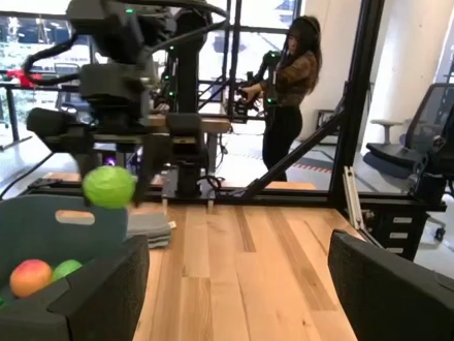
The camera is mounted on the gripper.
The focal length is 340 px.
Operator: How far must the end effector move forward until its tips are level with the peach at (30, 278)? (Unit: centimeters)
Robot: 26.7 cm
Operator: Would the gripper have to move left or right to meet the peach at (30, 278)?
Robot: left
